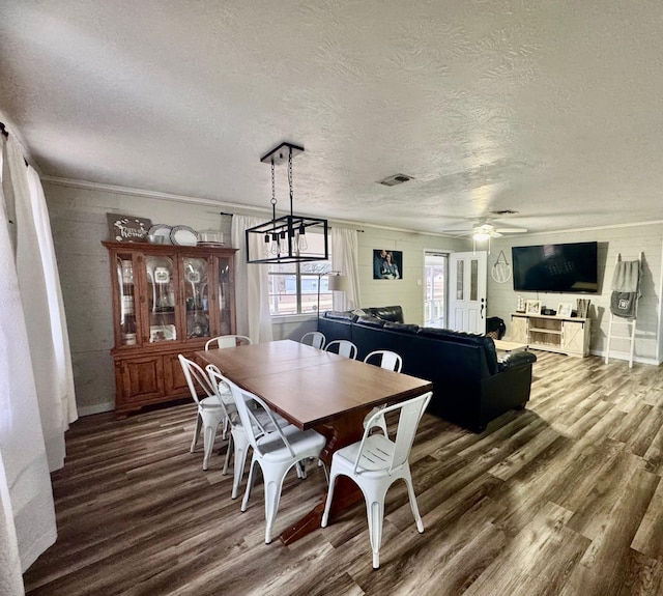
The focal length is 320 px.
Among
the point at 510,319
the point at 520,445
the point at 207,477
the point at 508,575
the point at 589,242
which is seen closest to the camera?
the point at 508,575

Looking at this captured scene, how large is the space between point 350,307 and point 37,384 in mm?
4231

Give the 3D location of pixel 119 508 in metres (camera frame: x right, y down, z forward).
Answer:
(-1.42, 1.40, 2.11)

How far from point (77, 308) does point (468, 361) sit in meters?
4.19

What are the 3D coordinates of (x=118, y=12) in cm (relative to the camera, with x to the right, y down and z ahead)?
(-80, -107, 118)

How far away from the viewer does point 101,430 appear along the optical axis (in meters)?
3.16

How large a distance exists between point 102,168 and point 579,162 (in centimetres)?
427

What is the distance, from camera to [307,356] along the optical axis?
3.05 meters

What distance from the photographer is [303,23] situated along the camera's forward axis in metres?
1.24

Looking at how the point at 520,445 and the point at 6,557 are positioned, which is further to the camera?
the point at 520,445

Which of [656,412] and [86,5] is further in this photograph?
[656,412]

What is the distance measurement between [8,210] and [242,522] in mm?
2500

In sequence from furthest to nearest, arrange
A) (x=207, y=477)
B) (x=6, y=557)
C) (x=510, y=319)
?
(x=510, y=319), (x=207, y=477), (x=6, y=557)

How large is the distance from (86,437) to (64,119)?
2.75m

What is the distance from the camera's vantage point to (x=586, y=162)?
2674 mm

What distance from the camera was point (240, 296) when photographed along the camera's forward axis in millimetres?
4504

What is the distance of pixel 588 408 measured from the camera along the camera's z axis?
363 centimetres

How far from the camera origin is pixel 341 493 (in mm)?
2074

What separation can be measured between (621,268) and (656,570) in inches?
218

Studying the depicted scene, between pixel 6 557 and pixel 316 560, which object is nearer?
pixel 6 557

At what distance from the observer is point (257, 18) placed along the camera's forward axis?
1.21 metres

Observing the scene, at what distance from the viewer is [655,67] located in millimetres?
1476

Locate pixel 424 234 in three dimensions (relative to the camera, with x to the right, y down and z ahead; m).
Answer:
(2.04, -1.39, 6.94)
